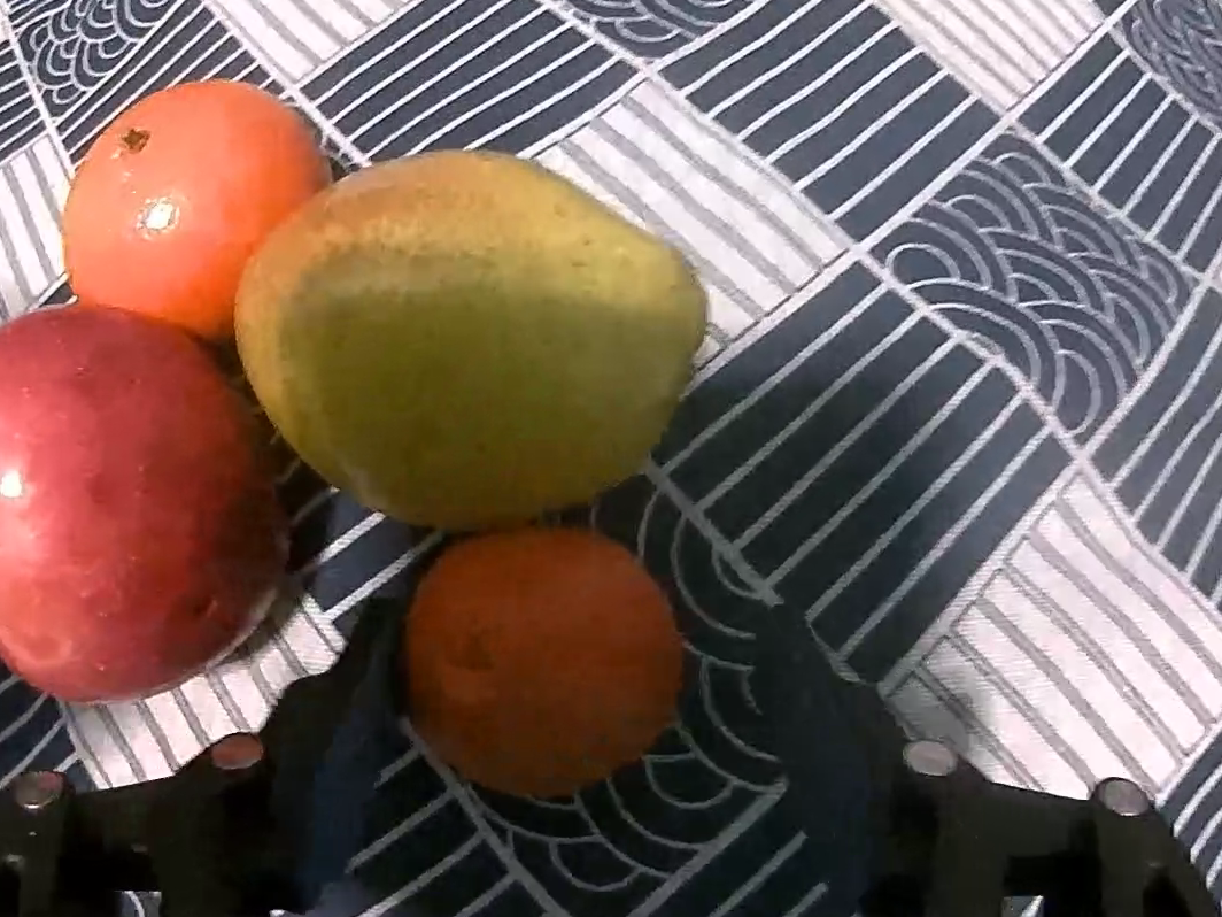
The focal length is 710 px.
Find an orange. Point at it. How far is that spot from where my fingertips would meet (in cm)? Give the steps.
Where the fingertips would meet: pixel (585, 636), depth ≈ 12.9 cm
Orange: pixel (541, 638), depth ≈ 9.7 cm
Ahead = object depth - fingertip depth = 9.7 - 12.9 = -3.2 cm
Right of the fingertips ≈ -0.6 cm
Down from the fingertips ≈ -0.9 cm
Straight-line distance = √(ahead² + right² + down²) = √((-3.2)² + (-0.6)² + (-0.9)²) = 3.4 cm
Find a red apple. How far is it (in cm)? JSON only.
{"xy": [107, 471], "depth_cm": 8.7}
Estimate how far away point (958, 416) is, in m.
0.138
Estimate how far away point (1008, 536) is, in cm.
13.1
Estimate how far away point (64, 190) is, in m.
0.178
